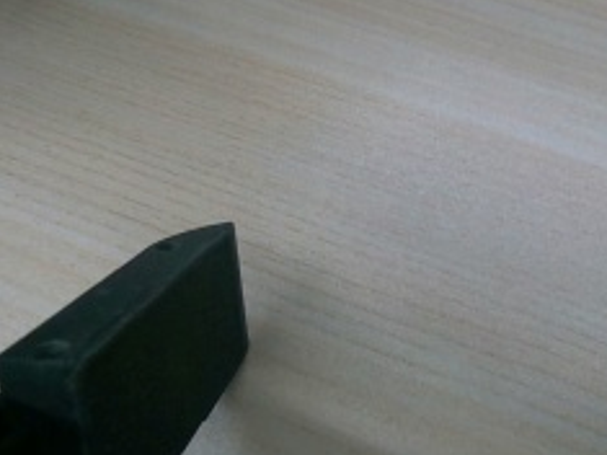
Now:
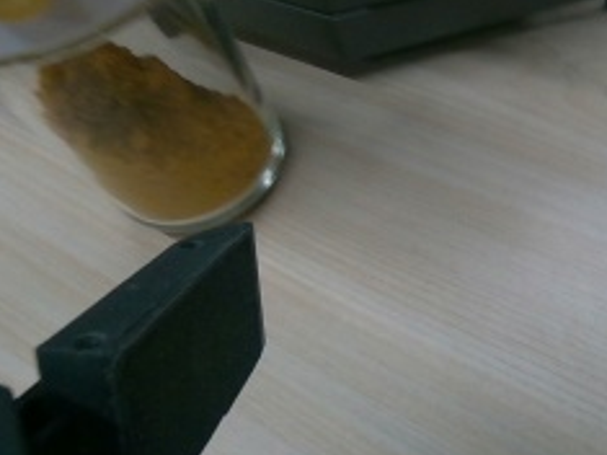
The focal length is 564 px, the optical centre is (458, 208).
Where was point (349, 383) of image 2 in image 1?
hidden
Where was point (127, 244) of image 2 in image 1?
out of view
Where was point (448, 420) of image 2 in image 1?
[277, 414]
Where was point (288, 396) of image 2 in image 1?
hidden
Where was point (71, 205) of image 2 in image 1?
out of view
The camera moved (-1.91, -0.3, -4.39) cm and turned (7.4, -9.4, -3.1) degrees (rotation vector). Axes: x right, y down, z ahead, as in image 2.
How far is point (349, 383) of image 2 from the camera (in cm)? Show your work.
Same point in image 1: hidden, so can't triangulate
Depth ≈ 17.3 cm
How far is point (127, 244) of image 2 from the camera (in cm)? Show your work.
Same point in image 1: out of view, so can't triangulate
Depth ≈ 21.4 cm
